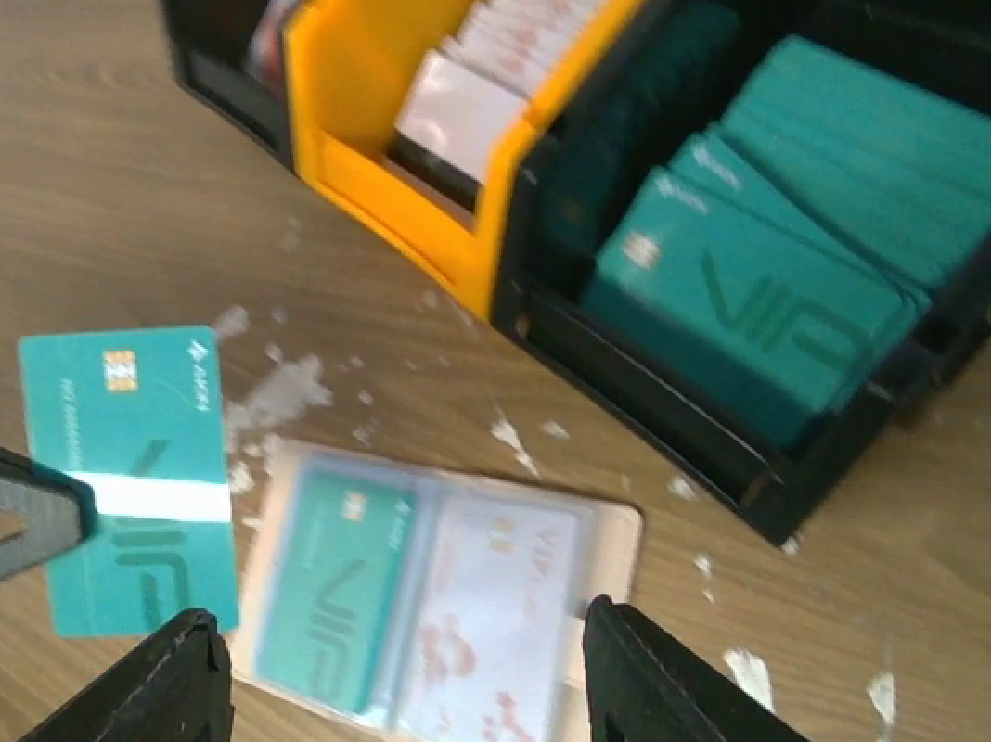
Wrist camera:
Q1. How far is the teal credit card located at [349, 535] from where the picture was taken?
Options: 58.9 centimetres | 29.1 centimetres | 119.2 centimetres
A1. 29.1 centimetres

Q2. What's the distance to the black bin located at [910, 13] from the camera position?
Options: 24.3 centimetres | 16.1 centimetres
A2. 24.3 centimetres

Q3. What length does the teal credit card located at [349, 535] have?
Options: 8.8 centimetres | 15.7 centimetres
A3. 8.8 centimetres

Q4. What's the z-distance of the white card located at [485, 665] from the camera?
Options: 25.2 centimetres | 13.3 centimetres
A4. 25.2 centimetres

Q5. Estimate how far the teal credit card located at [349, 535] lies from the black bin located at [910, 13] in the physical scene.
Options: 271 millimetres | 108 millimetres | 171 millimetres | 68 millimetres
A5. 271 millimetres

